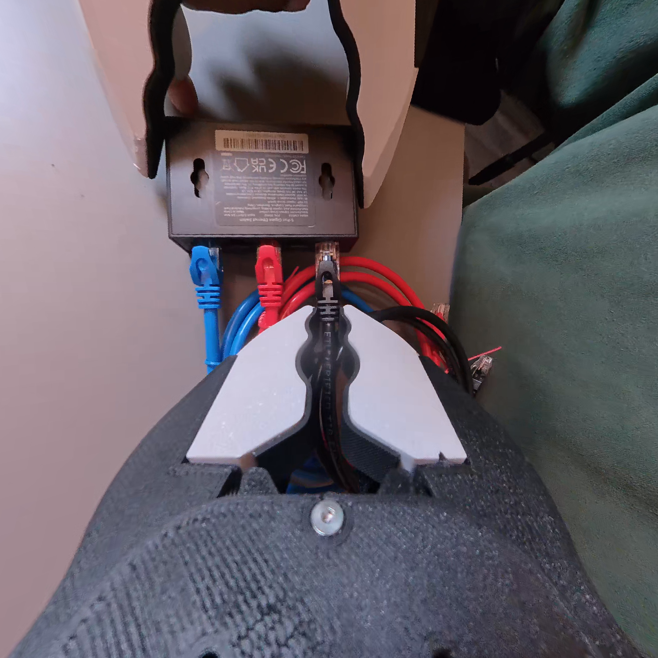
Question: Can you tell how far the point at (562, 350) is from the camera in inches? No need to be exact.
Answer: 7 inches

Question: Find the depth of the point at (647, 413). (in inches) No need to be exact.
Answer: 6 inches

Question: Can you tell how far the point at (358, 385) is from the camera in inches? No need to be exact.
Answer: 3 inches

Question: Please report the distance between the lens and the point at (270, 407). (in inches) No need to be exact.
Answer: 3 inches

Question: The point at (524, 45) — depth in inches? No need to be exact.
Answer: 10 inches

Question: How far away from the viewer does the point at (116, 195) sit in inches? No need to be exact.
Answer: 5 inches

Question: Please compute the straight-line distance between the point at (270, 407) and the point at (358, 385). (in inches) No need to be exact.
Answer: 1 inch

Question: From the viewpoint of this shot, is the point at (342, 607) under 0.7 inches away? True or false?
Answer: false

